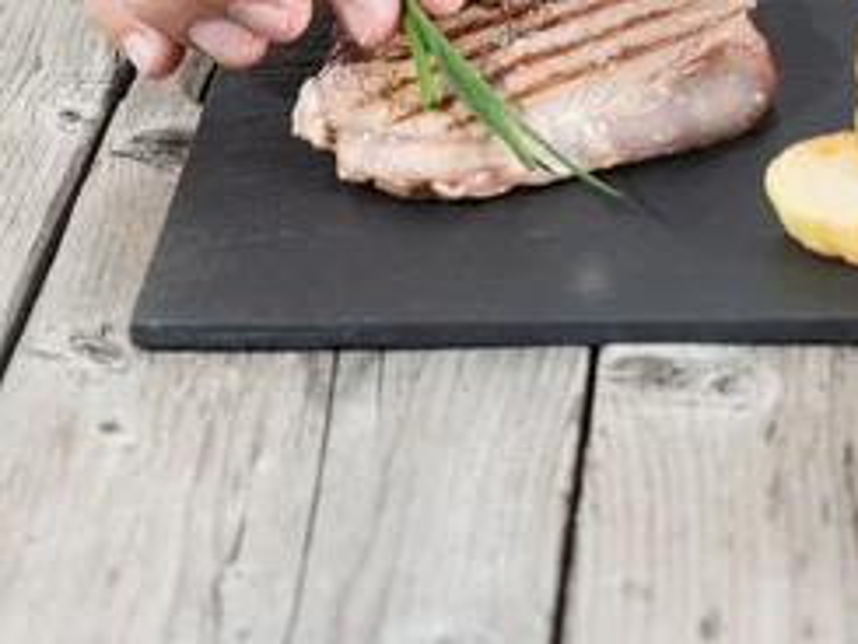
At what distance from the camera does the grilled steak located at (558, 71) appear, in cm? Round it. 94 cm.
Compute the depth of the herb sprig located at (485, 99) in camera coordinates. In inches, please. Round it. Depth: 36 in.
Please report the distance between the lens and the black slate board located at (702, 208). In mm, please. Its depth is about 912 mm.
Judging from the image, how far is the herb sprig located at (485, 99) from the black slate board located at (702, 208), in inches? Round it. That's roughly 2 in.
